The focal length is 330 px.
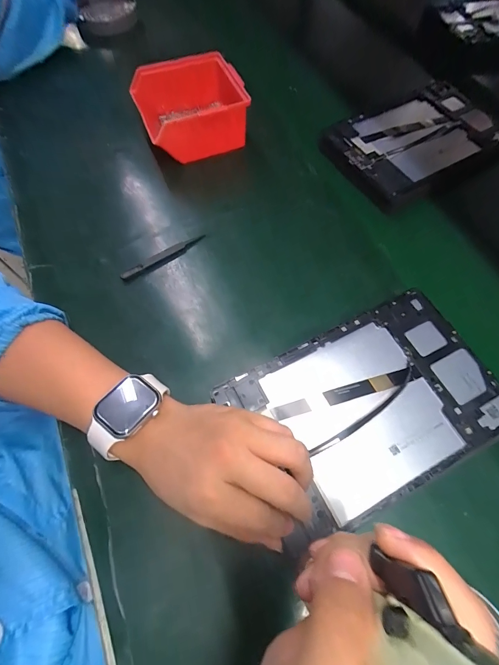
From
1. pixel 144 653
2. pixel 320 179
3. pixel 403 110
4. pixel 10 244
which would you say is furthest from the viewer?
pixel 10 244

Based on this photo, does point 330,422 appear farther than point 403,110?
No

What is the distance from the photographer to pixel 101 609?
248 millimetres

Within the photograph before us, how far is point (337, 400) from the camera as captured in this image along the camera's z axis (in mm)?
294

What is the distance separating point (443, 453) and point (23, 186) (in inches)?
25.40

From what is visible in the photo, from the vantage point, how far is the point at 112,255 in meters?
0.376

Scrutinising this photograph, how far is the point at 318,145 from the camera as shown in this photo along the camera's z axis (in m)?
0.430

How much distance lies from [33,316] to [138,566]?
0.225m

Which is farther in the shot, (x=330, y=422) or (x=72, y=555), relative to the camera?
(x=72, y=555)

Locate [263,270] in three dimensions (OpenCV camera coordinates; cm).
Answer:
(1.8, -7.9, 41.4)

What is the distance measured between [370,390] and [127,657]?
10.98 inches

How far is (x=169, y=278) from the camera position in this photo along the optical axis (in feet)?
1.206

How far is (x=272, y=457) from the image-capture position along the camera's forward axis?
22.6 cm

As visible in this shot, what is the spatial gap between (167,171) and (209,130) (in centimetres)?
7.7

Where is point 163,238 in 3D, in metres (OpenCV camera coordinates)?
(-0.103, -0.113, 0.386)

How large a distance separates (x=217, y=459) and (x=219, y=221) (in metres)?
0.305

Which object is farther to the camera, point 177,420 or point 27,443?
point 27,443

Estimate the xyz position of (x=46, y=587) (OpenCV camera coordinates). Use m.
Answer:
(-0.186, 0.233, 0.297)

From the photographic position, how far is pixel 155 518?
283 millimetres

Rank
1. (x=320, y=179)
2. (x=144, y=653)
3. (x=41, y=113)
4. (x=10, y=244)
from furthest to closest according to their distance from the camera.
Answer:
(x=10, y=244), (x=41, y=113), (x=320, y=179), (x=144, y=653)

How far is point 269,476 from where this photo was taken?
0.709ft

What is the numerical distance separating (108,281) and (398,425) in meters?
0.328

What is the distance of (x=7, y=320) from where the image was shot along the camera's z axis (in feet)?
0.870
